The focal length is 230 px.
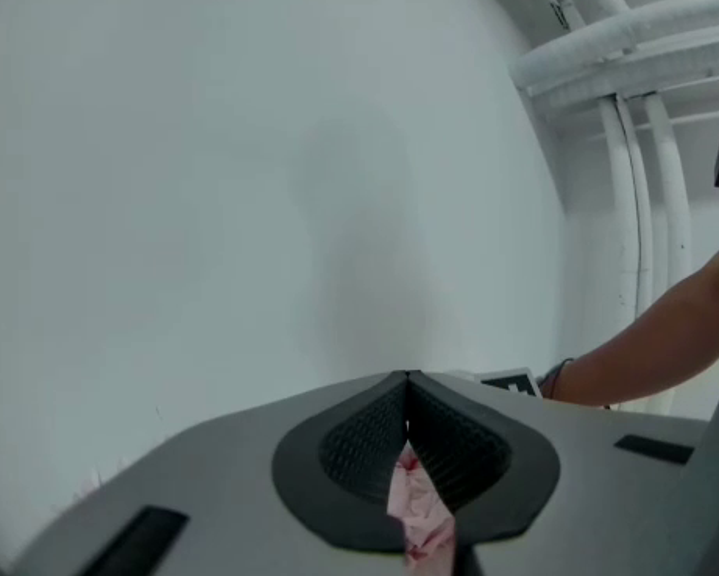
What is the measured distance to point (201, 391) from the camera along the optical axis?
27.8 centimetres

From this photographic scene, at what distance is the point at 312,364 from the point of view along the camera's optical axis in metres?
0.34

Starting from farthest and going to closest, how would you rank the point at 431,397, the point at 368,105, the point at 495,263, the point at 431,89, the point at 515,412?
the point at 495,263 → the point at 431,89 → the point at 368,105 → the point at 431,397 → the point at 515,412

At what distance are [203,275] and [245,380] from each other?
142 millimetres

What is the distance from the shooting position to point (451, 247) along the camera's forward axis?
17.48 inches

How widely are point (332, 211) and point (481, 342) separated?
1.476 feet

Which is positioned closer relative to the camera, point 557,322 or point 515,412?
point 515,412

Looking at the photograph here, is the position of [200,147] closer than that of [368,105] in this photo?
Yes

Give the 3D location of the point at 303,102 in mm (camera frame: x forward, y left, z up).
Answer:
(289, 95, 269)

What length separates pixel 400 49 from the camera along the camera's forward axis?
1.119 feet

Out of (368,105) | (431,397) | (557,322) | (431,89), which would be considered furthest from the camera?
(557,322)

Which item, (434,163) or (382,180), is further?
(434,163)

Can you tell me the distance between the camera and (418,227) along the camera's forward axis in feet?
1.31

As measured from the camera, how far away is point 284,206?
302 millimetres

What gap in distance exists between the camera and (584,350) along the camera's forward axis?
724 mm

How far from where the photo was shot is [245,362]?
300 mm

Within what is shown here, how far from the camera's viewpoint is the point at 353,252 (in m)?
0.35

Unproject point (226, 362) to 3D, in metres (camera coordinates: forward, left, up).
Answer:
(0.290, 0.170, -0.097)

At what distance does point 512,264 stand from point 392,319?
1.369 feet

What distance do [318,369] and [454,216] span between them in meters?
0.38

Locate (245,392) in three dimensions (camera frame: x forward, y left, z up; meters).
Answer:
(0.302, 0.153, -0.140)

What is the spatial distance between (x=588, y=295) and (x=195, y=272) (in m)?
1.25

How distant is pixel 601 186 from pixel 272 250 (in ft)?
4.10
